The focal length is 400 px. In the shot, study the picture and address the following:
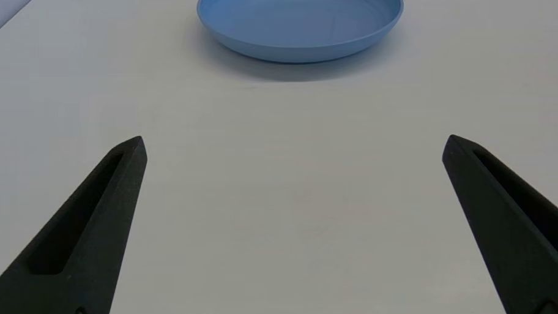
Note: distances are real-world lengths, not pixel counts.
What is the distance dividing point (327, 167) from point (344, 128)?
0.144 ft

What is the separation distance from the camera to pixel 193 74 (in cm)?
35.6

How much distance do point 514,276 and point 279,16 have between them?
0.383 metres

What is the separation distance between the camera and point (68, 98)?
332 mm

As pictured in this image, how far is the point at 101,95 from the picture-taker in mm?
334

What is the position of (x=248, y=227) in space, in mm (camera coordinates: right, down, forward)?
(-17, 40, 224)

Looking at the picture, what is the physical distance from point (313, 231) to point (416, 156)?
95 mm

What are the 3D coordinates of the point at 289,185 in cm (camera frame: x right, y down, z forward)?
(0.6, 1.8, 24.8)

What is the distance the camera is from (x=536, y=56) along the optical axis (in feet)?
1.190

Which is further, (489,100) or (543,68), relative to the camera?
(543,68)

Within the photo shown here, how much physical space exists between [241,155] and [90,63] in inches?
8.26

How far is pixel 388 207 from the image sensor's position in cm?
23.3

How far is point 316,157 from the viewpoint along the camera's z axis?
0.268m

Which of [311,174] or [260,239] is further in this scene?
[311,174]

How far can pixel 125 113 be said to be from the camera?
0.314m

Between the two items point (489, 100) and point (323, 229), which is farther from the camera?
point (489, 100)

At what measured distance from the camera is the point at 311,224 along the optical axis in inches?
8.86
